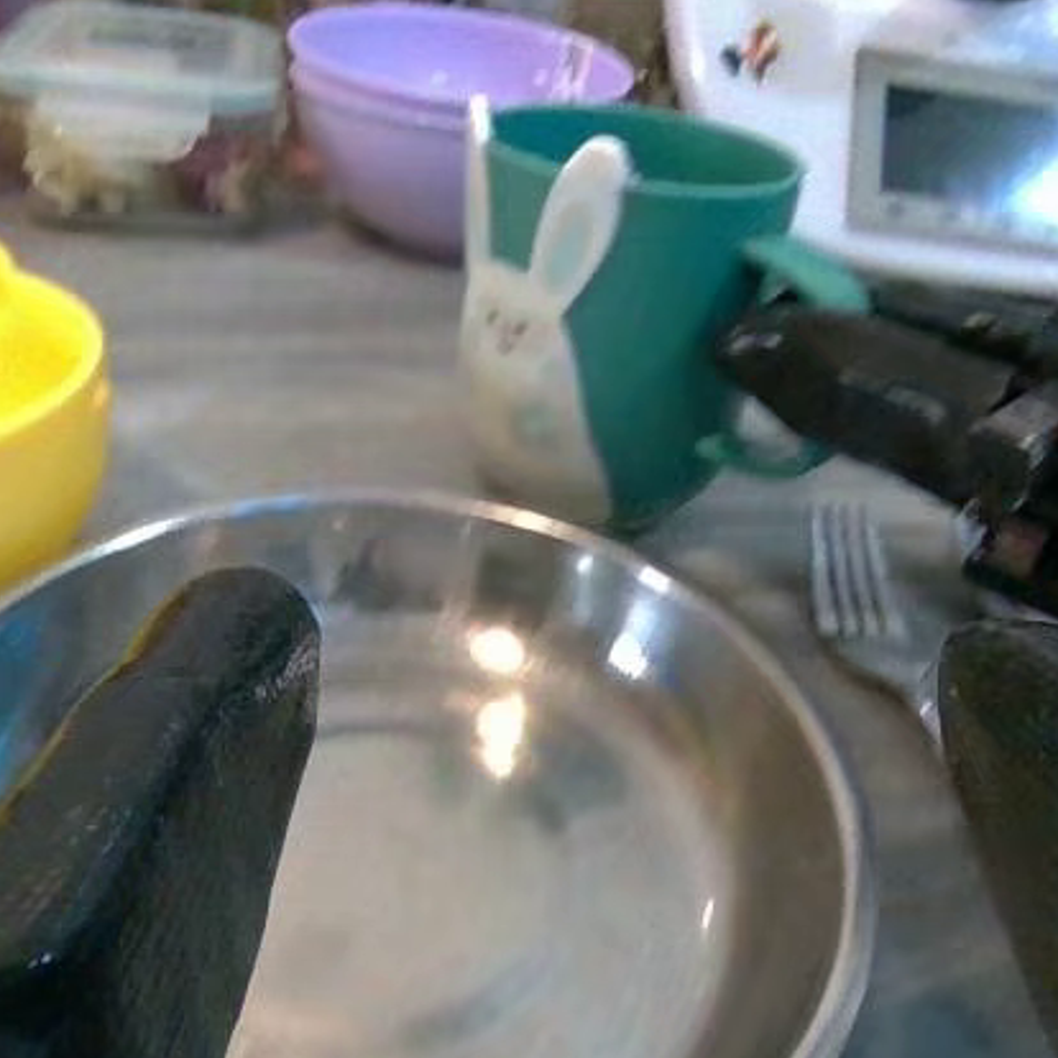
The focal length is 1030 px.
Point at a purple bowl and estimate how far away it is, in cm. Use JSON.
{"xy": [394, 49], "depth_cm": 47.1}
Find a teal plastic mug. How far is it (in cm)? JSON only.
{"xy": [629, 228], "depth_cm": 22.1}
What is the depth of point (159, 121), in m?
0.39
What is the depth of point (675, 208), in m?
0.22
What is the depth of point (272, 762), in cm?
8.6
